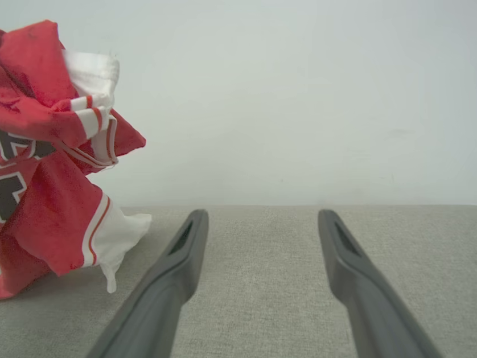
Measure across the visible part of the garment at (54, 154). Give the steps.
True size ≈ 20.7 cm
Edges: (32, 24), (75, 268)
Size in the image = √((75 − 32)² + (268 − 24)²) = 248 px
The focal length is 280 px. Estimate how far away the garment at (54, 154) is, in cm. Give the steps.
Distance from the camera = focal length × true size ÷ size in the image = 280 × 20.7 ÷ 248 = 23.4 cm
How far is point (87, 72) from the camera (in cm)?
19.4
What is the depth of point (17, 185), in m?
0.225
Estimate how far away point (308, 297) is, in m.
0.282
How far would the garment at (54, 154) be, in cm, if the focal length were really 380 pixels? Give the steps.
Distance from the camera = focal length × true size ÷ size in the image = 380 × 20.7 ÷ 248 = 31.7 cm
